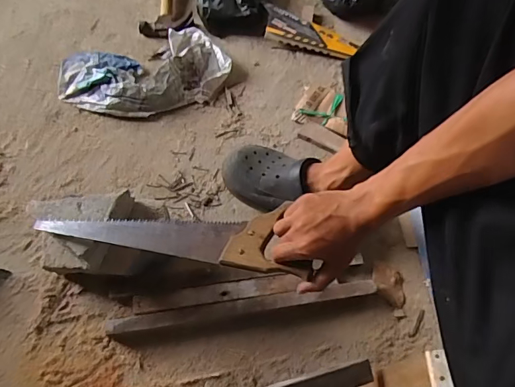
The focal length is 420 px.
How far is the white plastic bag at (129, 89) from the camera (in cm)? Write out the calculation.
Edges: (59, 99), (229, 55)
True size ≈ 39.0 cm
Size in pixels = √((229 − 59)² + (99 − 55)²) = 176 px
Depth = focal length × true size ÷ size in pixels = 420 × 39.0 ÷ 176 = 93.1 cm
